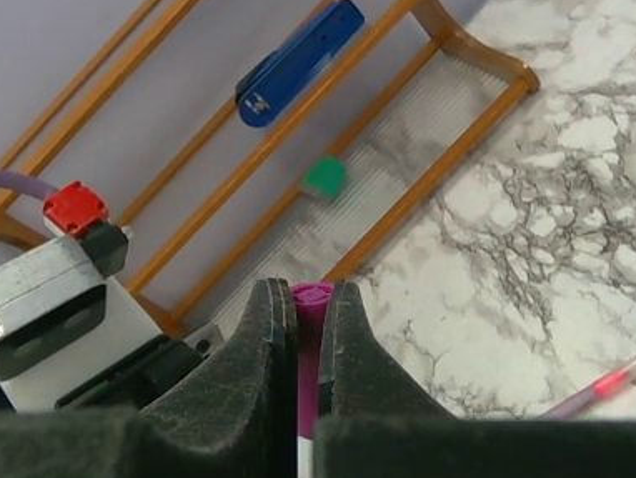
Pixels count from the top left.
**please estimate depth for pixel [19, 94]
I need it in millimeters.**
666 mm

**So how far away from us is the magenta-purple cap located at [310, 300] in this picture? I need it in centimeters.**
13.7 cm

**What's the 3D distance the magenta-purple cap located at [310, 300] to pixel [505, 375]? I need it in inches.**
16.0 in

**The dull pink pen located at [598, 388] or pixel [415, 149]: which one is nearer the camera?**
the dull pink pen located at [598, 388]

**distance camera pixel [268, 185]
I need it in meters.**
0.804 m

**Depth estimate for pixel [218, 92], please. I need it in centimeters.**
74.3 cm

